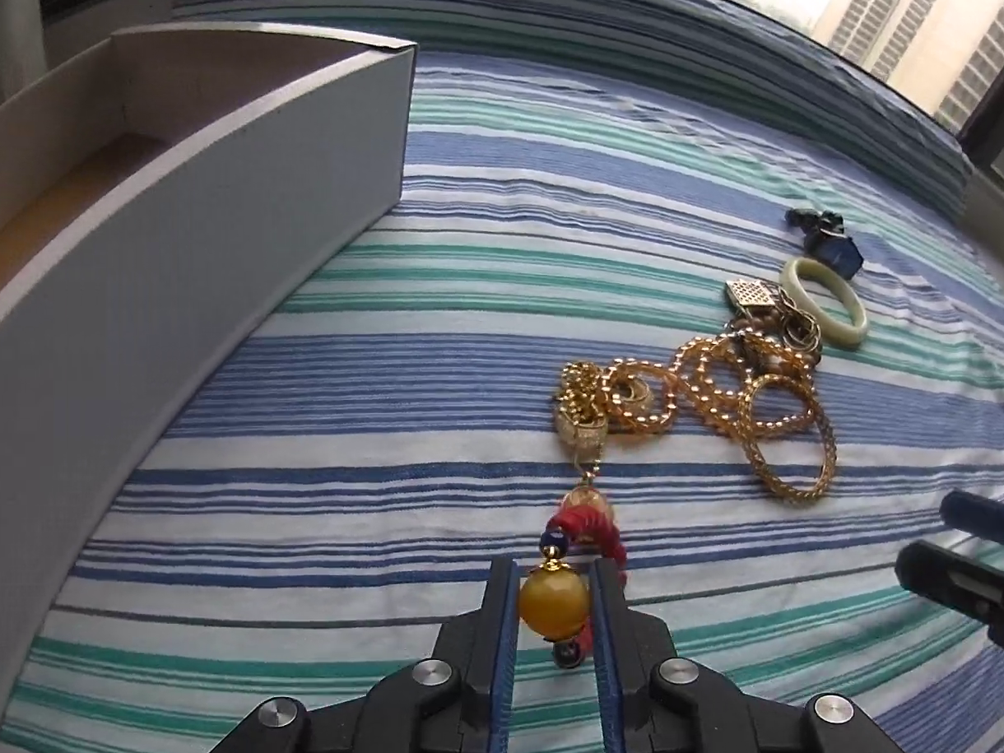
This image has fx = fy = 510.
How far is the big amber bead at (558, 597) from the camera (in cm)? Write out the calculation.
Real span ~ 1.7 cm
Opposite edges: (532, 630), (578, 574)
Span in the image = sqrt((578 - 532)**2 + (630 - 574)**2) = 72 px
Depth = focal length * real span / span in the image = 510 * 1.7 / 72 = 12.0 cm
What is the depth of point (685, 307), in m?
0.277
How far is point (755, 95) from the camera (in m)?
0.493
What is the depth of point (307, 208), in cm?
19.0
